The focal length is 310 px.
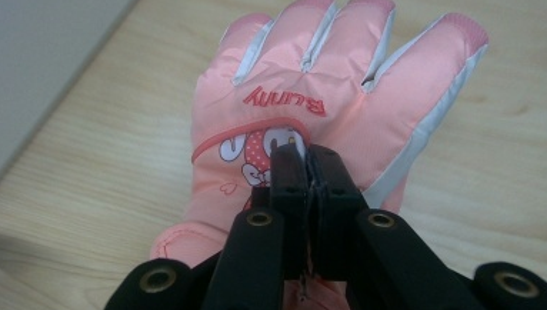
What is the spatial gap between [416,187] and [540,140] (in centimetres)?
11.2

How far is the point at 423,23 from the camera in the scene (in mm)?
296

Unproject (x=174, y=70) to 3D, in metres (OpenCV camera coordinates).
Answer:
(-0.084, -0.072, 0.264)

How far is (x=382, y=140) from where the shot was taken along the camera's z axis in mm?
116

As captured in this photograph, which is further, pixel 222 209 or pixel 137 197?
pixel 137 197

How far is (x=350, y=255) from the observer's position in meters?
0.077

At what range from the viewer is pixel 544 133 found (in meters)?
0.243

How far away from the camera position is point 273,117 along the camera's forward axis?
0.123 metres

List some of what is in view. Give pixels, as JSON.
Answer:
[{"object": "pink glove", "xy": [326, 79]}]

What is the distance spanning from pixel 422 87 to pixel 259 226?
0.282 ft

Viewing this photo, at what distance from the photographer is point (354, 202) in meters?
0.076

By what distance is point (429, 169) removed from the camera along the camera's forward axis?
0.227m

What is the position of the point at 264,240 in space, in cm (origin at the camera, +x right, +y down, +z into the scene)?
(-0.2, 1.8, 6.4)

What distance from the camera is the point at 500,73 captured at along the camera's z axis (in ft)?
0.885

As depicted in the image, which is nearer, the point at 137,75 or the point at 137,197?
the point at 137,197

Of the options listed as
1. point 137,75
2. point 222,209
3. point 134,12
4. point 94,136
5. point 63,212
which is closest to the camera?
point 222,209

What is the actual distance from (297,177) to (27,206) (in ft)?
0.699
